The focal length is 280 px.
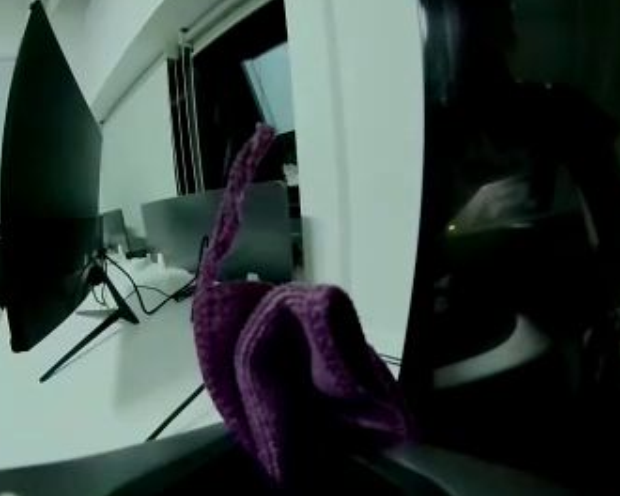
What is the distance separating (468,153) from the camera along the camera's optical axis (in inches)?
3.10

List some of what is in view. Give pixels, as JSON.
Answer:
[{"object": "dark screen", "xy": [585, 173]}, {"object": "cloth", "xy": [282, 380]}]

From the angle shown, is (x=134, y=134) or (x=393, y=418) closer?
(x=393, y=418)

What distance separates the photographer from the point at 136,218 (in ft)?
5.486

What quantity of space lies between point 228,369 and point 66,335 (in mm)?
637

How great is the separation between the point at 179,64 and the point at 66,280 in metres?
1.263

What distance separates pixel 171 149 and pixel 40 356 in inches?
44.01

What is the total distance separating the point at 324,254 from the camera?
615mm

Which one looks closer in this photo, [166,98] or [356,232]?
[356,232]

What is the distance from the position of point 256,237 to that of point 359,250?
22.7cm

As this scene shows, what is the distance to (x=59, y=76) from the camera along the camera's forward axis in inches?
10.66

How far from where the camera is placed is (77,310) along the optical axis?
580 mm

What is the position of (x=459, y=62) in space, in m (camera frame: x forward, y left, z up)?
(0.075, -0.046, 0.057)

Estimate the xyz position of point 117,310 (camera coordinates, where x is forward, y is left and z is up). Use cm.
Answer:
(50.0, 39.6, -12.5)

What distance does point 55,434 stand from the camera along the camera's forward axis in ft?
0.691

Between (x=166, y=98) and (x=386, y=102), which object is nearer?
(x=386, y=102)

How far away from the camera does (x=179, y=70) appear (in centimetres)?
115.6

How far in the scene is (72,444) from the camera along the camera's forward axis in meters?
0.204
